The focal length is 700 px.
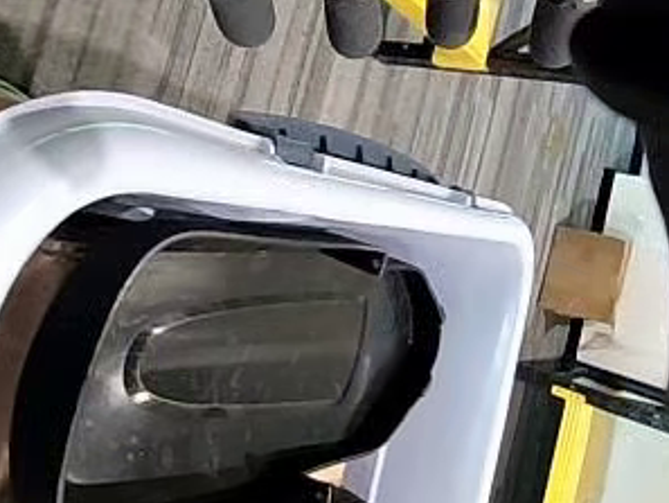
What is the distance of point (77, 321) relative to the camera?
25.5 cm

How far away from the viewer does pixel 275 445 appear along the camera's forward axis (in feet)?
1.195

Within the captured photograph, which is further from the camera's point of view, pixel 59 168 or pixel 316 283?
pixel 316 283

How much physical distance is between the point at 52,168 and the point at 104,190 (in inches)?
0.64

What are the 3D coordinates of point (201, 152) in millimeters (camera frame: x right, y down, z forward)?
(-41, -31, 219)

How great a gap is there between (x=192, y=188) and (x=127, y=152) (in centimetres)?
2.9

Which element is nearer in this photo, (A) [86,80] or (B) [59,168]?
(B) [59,168]

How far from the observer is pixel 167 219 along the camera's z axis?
275 millimetres

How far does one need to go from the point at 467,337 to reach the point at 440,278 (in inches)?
1.88

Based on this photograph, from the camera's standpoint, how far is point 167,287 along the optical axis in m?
0.292

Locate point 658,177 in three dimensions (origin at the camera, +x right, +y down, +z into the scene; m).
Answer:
(0.030, -0.007, 0.063)

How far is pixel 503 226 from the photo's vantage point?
43.8 cm

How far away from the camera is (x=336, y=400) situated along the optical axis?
40.0 centimetres

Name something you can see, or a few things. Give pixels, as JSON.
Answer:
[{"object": "white plastic box", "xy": [476, 380]}]

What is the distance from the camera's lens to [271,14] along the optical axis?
0.171m

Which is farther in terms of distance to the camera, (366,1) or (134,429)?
(134,429)

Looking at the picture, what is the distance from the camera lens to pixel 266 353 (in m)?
0.346

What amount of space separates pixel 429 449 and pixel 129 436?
25.2 cm
